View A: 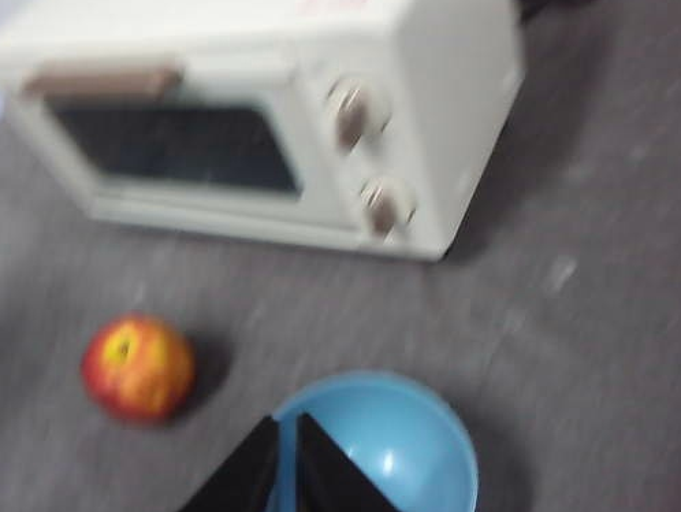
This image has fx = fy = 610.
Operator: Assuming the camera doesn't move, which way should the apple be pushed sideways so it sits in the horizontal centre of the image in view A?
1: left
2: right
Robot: 2: right
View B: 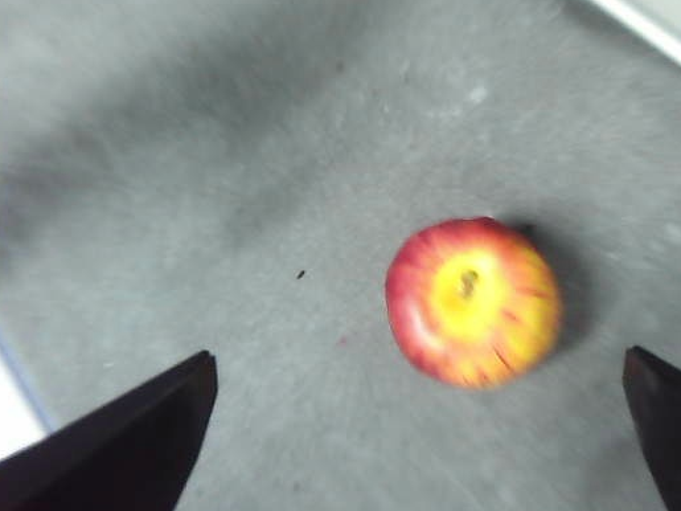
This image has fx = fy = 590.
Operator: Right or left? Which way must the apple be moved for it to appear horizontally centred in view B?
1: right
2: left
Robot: 2: left
